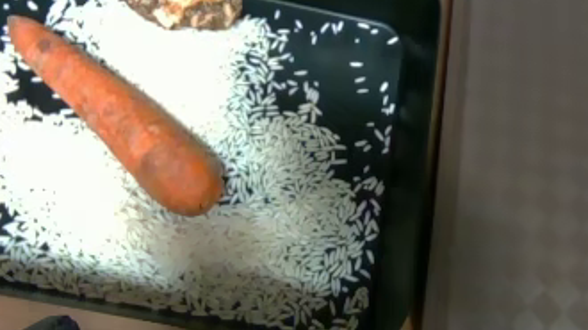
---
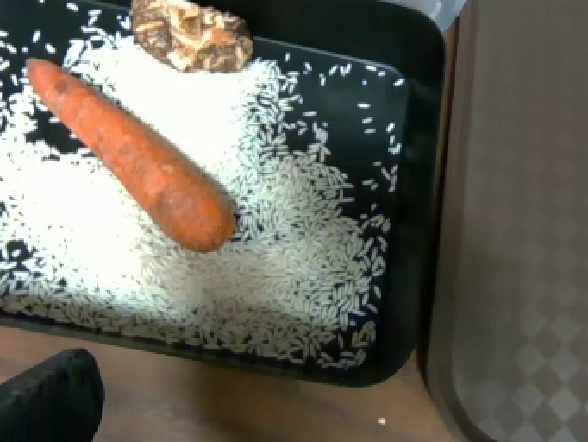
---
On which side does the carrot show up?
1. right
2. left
2. left

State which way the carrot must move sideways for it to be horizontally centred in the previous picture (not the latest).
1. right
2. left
1. right

